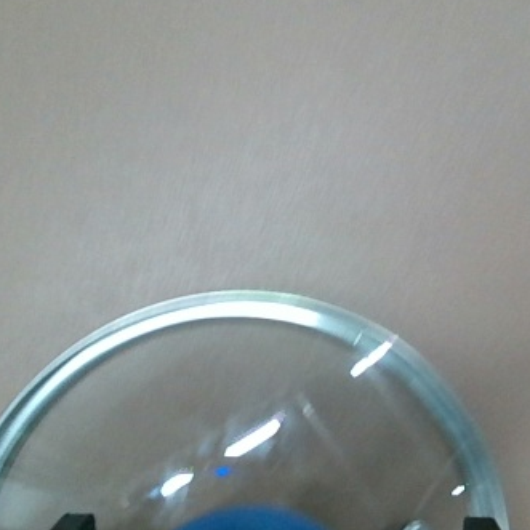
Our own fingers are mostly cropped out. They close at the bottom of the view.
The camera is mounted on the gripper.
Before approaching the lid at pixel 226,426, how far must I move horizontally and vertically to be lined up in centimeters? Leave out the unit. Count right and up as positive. -2.0, +1.8
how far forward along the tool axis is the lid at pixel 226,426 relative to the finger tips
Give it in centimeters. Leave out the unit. 3.1
